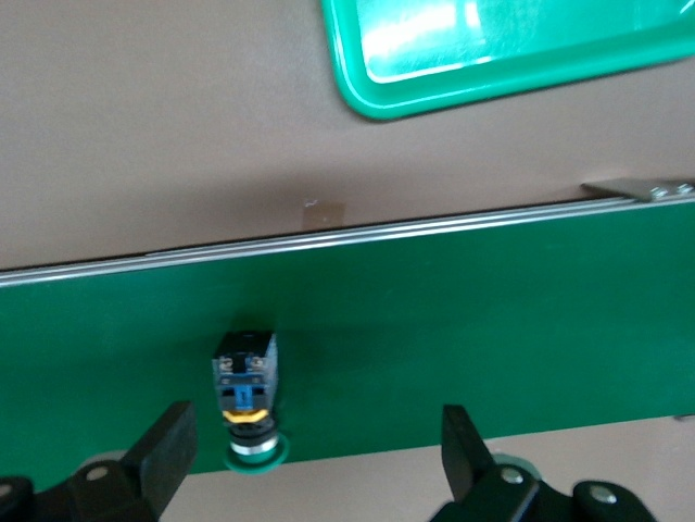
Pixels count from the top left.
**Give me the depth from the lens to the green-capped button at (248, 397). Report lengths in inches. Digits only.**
9.0

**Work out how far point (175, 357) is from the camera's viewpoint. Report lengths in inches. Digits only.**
10.1

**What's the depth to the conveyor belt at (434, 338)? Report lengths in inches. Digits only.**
10.1

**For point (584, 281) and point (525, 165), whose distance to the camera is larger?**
point (525, 165)

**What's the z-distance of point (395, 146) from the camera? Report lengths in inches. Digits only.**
11.3

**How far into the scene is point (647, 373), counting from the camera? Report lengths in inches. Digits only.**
10.6

